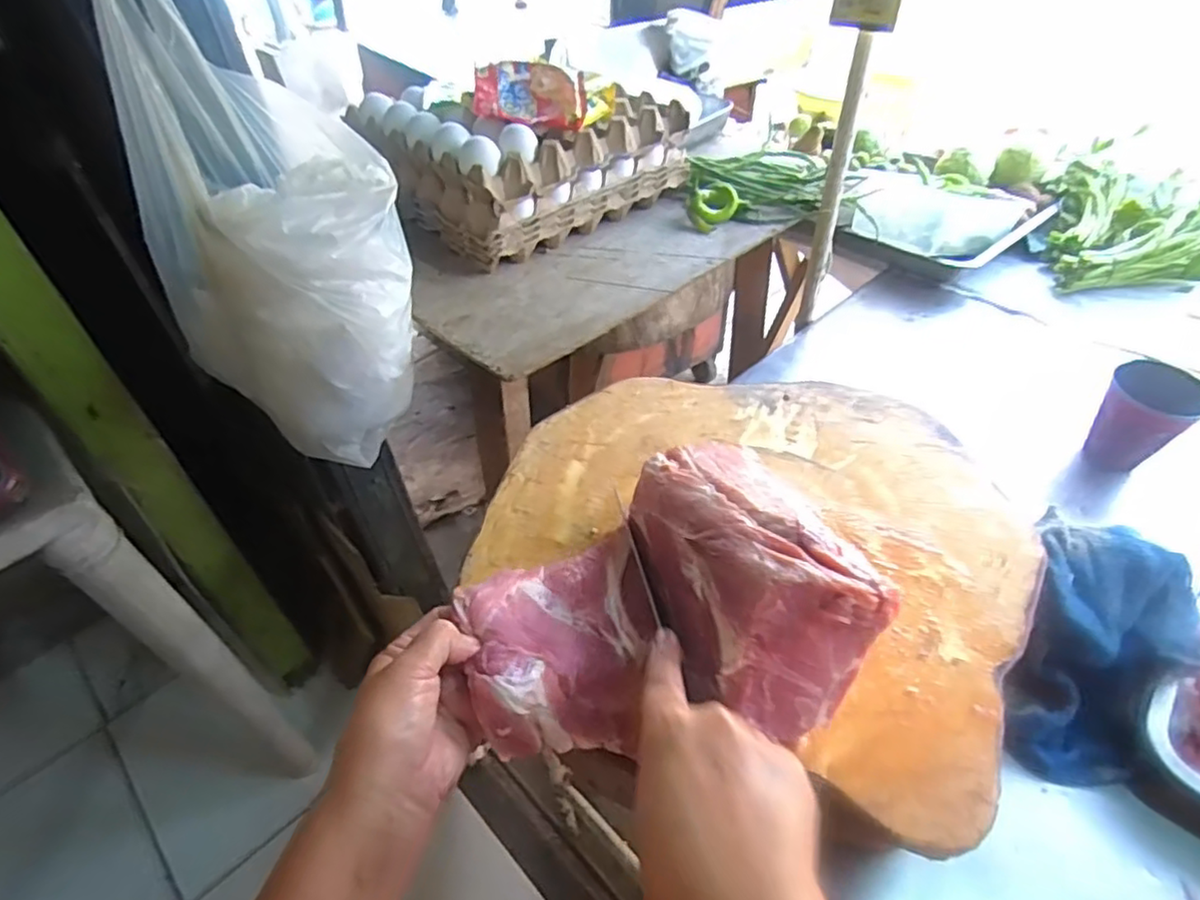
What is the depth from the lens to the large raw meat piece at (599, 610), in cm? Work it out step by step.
Edges: (452, 599), (896, 599)
Physical size parallel to the image plane: about 27.0 cm
Apparent size = 896 - 452 = 444 px
Focal length: about 650 px
Depth = focal length * physical size / apparent size = 650 * 27.0 / 444 = 39.5 cm
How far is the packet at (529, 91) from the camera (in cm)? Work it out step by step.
Edges: (474, 90), (586, 100)
Physical size parallel to the image plane: about 12.2 cm
Apparent size = sqrt((586 - 474)^2 + (100 - 90)^2) = 112 px
Depth = focal length * physical size / apparent size = 650 * 12.2 / 112 = 70.8 cm
